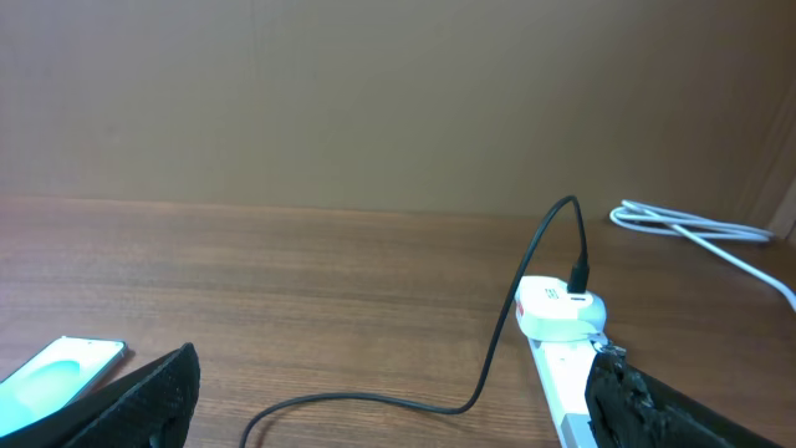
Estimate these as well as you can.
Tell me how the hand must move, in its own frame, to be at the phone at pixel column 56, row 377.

left: 26.6 cm, down: 17.0 cm and forward: 16.2 cm

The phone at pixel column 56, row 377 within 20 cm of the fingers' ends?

no

